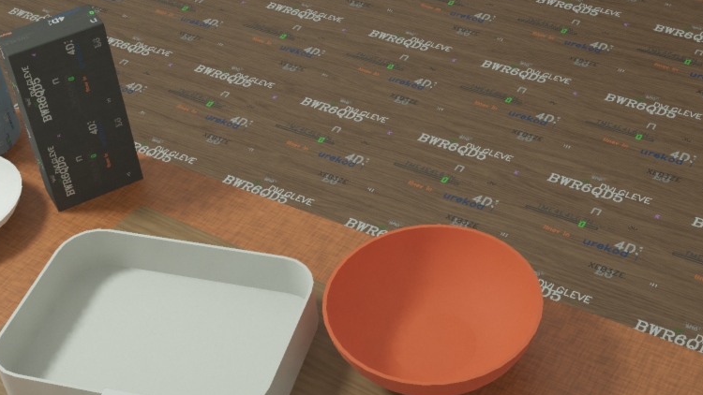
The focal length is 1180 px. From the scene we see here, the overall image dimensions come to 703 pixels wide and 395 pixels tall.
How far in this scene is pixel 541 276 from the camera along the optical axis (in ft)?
6.751

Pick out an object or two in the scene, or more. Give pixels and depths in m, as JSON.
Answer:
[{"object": "box", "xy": [71, 106], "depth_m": 1.034}, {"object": "bowl", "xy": [432, 309], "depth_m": 0.957}, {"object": "tray", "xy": [157, 327], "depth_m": 0.968}]

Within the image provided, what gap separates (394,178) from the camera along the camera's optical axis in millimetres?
2287

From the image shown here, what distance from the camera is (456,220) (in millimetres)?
2183

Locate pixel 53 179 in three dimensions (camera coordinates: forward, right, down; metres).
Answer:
(1.068, -0.268, -0.016)

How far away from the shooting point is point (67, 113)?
3.400ft

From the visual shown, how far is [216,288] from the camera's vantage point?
996 mm

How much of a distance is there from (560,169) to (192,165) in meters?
0.725

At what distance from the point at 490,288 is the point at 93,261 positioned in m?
0.343

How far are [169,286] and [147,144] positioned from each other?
1461 millimetres

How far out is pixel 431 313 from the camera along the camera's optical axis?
3.131 feet

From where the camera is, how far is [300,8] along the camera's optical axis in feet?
9.094

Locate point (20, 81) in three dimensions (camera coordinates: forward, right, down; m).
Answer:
(0.996, -0.278, -0.097)

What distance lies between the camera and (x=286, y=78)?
2.566m

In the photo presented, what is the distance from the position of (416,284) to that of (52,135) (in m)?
0.349
